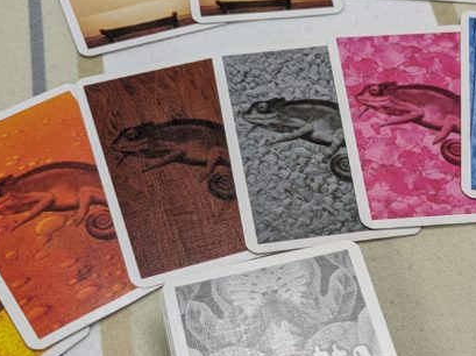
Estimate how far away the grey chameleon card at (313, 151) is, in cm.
30.0
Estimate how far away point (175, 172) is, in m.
0.291
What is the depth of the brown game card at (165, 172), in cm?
29.2
